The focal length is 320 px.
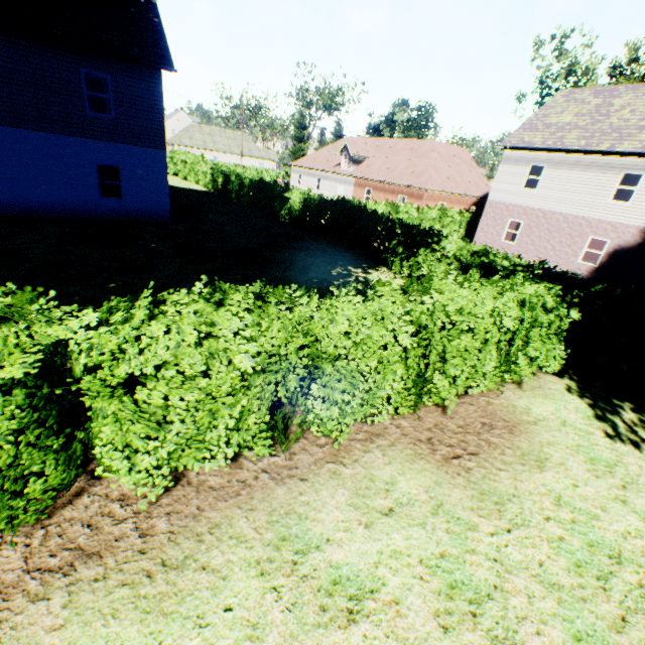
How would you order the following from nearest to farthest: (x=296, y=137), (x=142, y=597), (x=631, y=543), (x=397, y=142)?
(x=142, y=597) < (x=631, y=543) < (x=397, y=142) < (x=296, y=137)

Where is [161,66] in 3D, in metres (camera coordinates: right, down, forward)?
(-7.11, -11.35, 14.27)

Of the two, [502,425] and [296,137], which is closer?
[502,425]

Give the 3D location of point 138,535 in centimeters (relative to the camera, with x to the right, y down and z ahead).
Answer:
(-204, 237, 358)

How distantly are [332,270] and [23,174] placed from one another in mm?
13797

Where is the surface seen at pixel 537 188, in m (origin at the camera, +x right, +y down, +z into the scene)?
(14.02, -8.70, 21.02)

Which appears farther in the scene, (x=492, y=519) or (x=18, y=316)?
(x=492, y=519)

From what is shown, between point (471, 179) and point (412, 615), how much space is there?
37.0m

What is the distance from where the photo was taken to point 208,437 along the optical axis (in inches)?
151

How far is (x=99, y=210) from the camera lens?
618 inches

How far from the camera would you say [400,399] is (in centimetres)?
546

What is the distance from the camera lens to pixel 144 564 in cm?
335

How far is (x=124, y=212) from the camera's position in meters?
16.3

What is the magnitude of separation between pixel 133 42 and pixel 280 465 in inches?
739

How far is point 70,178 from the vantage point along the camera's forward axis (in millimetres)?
14625

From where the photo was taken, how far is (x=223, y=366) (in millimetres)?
3750

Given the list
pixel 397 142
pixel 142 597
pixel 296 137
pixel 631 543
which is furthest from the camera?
pixel 296 137

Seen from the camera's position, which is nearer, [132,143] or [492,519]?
[492,519]

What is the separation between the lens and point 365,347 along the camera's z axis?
182 inches

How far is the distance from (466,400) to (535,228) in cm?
2001

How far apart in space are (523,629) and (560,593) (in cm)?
75

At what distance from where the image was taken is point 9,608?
2902 millimetres

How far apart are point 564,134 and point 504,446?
76.7 feet
